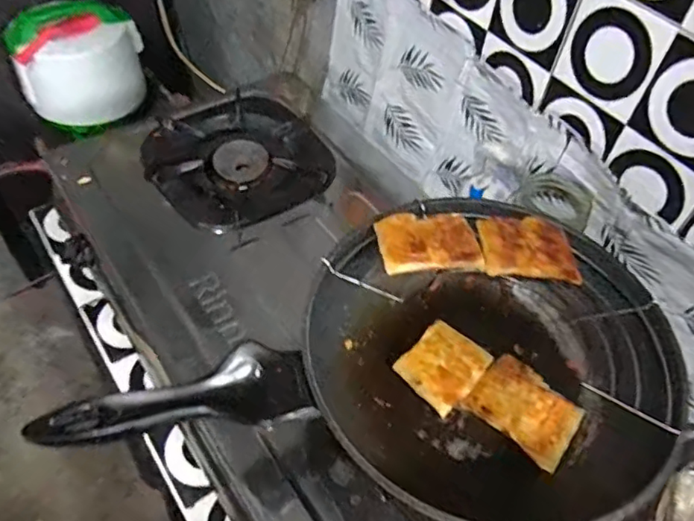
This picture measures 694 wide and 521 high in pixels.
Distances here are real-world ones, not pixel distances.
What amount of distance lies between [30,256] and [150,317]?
115.6 centimetres

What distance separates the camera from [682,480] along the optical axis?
1.732 feet

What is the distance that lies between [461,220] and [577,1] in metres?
0.24

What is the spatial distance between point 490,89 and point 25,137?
5.629 ft

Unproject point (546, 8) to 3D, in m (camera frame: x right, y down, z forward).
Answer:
(0.204, -0.258, 0.572)

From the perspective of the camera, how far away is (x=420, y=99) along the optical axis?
2.612 ft

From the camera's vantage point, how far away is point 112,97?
1.17 meters

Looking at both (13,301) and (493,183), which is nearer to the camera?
(493,183)

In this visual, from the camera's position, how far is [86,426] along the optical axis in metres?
0.38

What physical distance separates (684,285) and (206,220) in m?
0.53

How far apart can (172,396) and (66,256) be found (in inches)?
14.31

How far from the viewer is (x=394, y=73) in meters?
0.81

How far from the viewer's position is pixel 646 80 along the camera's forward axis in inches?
20.24

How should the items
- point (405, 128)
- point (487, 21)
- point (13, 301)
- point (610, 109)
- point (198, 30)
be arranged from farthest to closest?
1. point (13, 301)
2. point (198, 30)
3. point (405, 128)
4. point (487, 21)
5. point (610, 109)

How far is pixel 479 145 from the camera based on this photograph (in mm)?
713

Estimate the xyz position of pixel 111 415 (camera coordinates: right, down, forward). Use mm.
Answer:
(-163, 107, 390)

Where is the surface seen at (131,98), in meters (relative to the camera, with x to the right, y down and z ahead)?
(-0.456, -0.343, 1.201)

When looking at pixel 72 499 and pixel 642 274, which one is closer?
pixel 642 274

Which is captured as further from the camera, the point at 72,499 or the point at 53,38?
the point at 72,499

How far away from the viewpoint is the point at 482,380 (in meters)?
0.51

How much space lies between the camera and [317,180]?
716 millimetres

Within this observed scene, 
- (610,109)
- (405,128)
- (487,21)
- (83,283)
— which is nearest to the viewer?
(610,109)

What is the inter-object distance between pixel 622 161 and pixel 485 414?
300mm
